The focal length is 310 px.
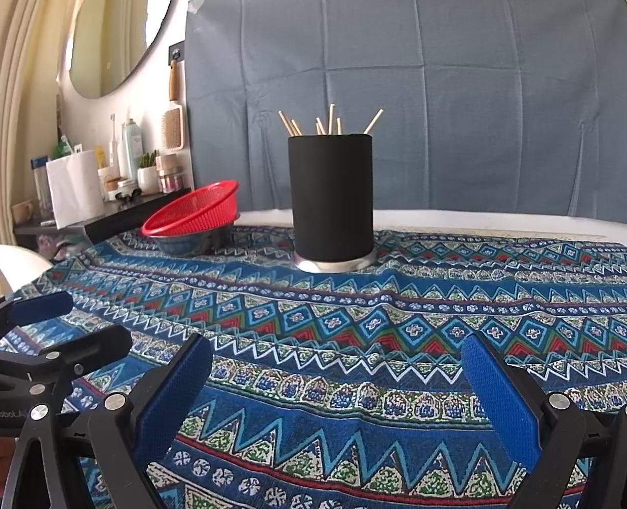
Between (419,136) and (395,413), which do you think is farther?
(419,136)

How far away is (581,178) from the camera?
0.47m

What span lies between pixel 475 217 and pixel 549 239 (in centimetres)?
19.6

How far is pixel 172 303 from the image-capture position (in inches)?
12.64

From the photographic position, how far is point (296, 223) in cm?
39.9

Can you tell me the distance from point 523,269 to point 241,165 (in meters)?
0.62

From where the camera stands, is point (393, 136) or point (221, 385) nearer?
point (221, 385)

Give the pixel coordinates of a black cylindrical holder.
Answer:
(330, 197)

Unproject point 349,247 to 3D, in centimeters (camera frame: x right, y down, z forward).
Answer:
(4.4, -0.9, 37.9)

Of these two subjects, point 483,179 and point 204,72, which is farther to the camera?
point 204,72

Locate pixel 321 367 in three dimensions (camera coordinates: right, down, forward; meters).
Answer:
(0.005, 0.082, 0.215)

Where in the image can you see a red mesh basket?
(192,211)

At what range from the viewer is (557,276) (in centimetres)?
30.0

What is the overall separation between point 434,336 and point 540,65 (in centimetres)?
61.6

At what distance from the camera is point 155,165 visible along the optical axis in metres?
0.73

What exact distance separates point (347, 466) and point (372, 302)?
0.18 metres

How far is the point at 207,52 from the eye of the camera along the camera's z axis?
0.63 meters

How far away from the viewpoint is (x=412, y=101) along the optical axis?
1.791 feet

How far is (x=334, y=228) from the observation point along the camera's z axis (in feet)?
1.22
